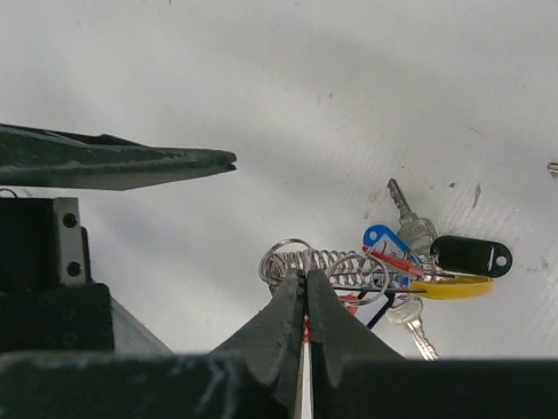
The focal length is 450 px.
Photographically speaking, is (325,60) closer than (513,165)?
No

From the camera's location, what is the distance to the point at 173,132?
408 millimetres

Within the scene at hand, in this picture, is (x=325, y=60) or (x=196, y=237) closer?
(x=325, y=60)

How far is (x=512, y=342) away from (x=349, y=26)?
0.24 metres

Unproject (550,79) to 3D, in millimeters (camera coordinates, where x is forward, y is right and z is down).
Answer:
(254, 161, -77)

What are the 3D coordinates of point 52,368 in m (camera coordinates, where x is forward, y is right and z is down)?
(0.035, -0.017, 0.012)

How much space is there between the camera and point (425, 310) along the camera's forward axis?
0.28 m

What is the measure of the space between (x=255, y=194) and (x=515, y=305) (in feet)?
0.67

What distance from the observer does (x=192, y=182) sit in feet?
1.29

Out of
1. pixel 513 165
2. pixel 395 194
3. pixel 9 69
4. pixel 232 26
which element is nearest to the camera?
pixel 513 165

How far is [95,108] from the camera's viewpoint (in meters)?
0.47

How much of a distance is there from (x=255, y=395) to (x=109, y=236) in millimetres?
437

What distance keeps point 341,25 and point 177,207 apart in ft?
0.66

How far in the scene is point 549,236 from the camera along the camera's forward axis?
0.815 feet

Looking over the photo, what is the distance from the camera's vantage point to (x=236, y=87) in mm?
374

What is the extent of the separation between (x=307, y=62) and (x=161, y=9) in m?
0.17

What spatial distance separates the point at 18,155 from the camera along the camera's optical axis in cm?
13.5

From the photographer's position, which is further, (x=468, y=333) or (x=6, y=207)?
(x=468, y=333)

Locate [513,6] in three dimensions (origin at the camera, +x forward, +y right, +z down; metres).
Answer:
(0.267, 0.145, -0.125)

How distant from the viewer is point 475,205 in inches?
10.68

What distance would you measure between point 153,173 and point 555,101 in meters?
0.23

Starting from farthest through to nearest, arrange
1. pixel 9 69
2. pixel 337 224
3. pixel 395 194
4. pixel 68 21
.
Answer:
pixel 9 69 > pixel 68 21 > pixel 337 224 > pixel 395 194

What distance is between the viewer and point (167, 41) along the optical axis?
0.42 metres
